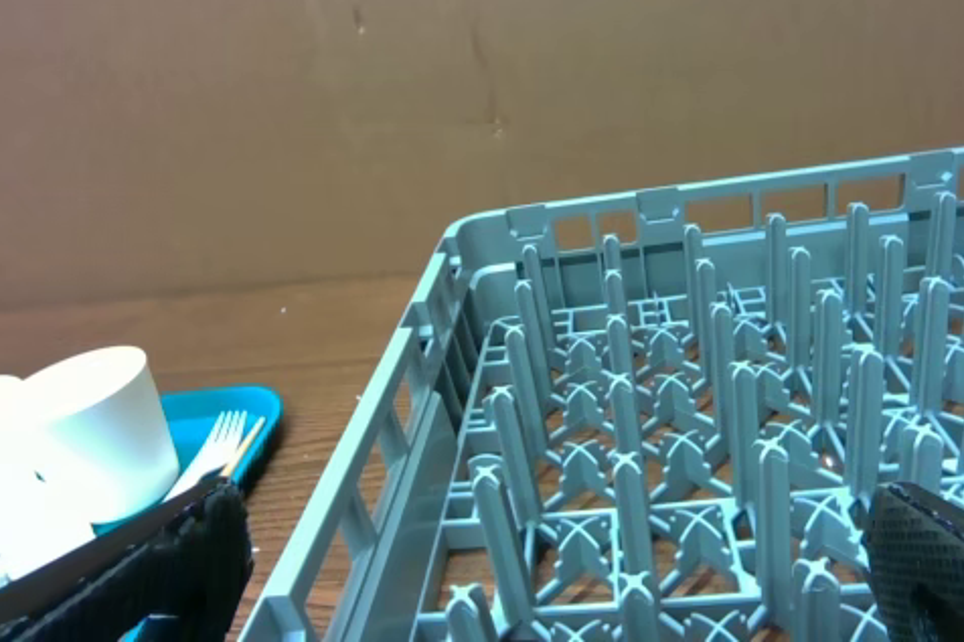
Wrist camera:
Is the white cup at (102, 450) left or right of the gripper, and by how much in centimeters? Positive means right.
-24.9
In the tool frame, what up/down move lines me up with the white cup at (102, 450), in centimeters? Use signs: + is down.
16.3
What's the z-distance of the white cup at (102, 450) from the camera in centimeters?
35.4
